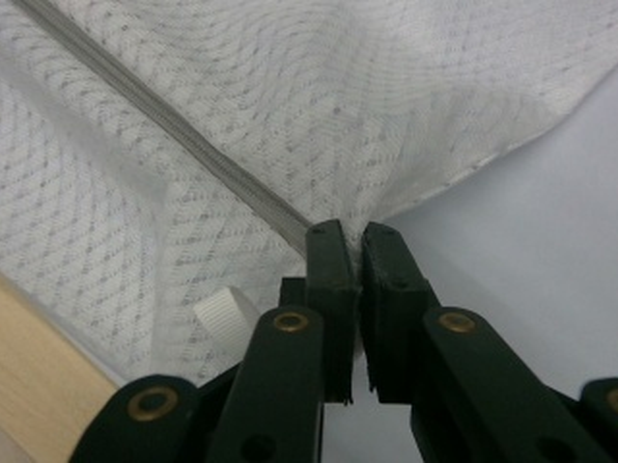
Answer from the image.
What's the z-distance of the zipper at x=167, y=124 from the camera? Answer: 16.3 cm
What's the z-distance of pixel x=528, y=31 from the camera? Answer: 16.8 cm
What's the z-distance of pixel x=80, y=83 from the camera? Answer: 16.5 cm
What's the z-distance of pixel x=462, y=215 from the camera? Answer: 16.1 cm
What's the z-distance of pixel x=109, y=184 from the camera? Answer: 16.6 cm
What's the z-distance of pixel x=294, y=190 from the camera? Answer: 15.0 cm
